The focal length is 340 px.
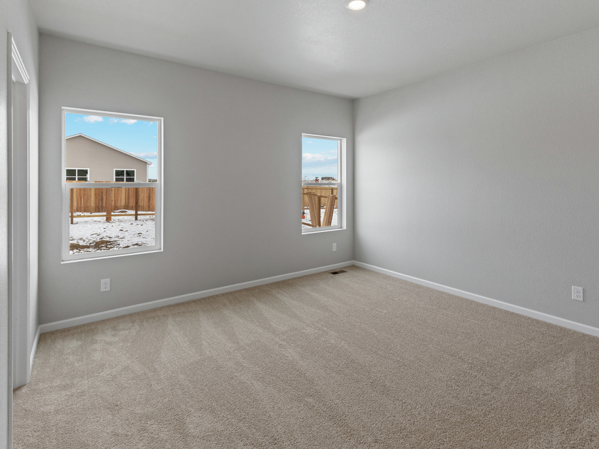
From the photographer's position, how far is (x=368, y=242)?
5.15m

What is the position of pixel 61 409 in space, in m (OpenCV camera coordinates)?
(-1.38, 1.08, 1.98)

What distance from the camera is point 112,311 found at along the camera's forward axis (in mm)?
3337

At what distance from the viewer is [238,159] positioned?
411 cm

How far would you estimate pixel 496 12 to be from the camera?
8.64 ft

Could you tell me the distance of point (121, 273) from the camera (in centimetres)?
339

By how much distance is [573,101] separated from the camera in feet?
9.90

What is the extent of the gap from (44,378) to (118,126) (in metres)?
2.26

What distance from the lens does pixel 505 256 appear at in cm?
357

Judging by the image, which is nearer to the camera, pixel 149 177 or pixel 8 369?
pixel 8 369

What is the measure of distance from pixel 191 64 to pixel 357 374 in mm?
3417

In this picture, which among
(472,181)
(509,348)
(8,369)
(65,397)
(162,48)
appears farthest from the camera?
(472,181)

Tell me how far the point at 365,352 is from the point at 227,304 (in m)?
1.65

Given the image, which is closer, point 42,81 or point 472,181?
point 42,81

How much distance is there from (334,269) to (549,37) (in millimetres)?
3554

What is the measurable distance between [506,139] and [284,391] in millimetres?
3183

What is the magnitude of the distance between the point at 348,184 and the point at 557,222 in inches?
107

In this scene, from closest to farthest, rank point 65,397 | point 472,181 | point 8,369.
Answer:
point 8,369, point 65,397, point 472,181

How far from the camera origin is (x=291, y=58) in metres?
3.53

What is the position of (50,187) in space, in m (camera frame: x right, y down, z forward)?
(-2.19, -0.32, 3.00)

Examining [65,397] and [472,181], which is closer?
[65,397]

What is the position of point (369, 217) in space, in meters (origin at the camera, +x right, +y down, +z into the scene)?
(1.04, -0.11, 5.11)

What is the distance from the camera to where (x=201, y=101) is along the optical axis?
149 inches
